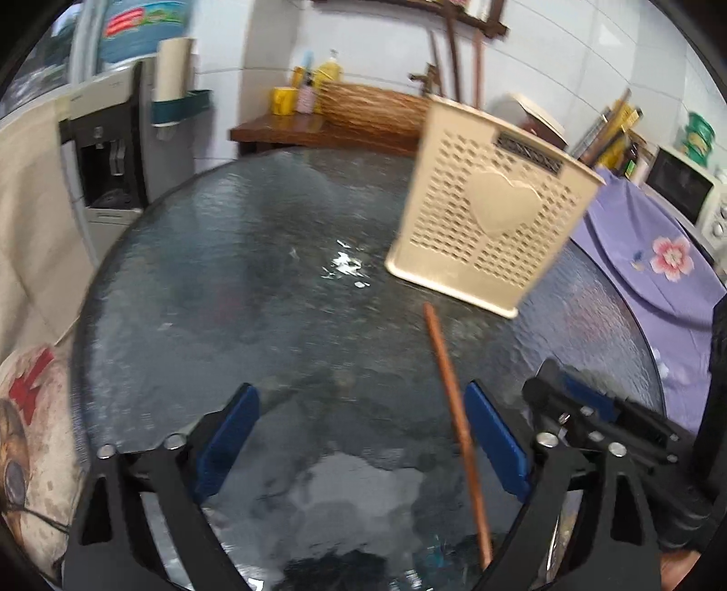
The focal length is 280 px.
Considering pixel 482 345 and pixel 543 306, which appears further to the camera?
pixel 543 306

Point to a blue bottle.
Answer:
[140, 27]

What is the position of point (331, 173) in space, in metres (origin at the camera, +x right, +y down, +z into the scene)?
(-0.050, -0.212, 0.410)

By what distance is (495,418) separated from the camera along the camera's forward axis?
0.081 meters

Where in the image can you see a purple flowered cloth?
(649, 254)

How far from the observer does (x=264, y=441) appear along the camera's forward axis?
13.4cm

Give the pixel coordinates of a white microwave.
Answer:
(688, 191)

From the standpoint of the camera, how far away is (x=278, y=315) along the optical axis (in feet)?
0.648

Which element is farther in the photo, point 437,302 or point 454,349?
point 437,302

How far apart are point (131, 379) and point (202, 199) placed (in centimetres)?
25.1

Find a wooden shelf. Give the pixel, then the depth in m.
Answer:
(317, 129), 0.650 m

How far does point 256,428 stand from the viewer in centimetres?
13.9

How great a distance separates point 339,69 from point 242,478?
1178 millimetres

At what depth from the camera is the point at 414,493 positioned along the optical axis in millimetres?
128

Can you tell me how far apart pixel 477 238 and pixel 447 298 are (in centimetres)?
6.5

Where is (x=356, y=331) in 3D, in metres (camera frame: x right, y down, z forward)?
(-0.005, 0.018, 0.201)

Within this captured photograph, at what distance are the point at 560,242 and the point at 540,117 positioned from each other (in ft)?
2.899

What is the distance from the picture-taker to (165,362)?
0.491 ft

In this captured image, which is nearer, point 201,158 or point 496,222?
point 496,222

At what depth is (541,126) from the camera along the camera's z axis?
25.88 inches

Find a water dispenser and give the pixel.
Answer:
[106, 154]

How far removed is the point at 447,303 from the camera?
24.2 cm
